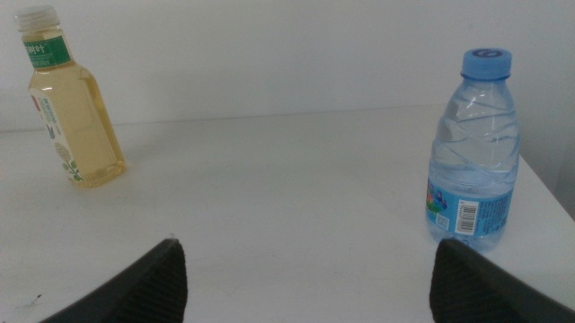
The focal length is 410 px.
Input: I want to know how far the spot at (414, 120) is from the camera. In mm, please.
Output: 582
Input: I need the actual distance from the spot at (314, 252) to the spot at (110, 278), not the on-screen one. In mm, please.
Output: 179
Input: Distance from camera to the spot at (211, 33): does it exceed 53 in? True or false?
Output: False
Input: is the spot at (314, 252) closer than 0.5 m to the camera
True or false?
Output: True
